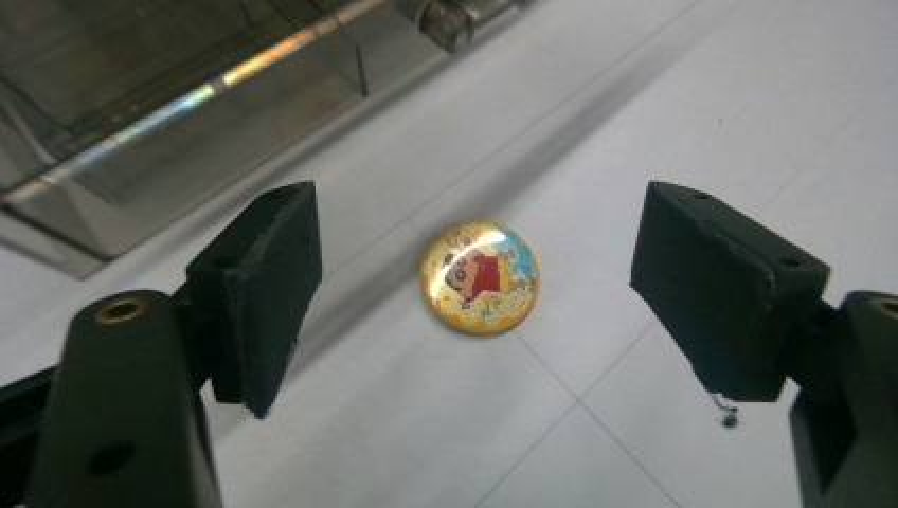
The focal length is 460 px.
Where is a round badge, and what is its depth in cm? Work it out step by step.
Position in the image: (477, 263)
Opposite edges: (420, 277), (536, 277)
Span in the image = 536 - 420 = 116 px
True span ≈ 4.2 cm
Depth = focal length × true span / span in the image = 460 × 4.2 / 116 = 16.7 cm
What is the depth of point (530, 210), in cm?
18.3
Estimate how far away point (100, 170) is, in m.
0.080
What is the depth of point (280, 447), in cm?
14.6
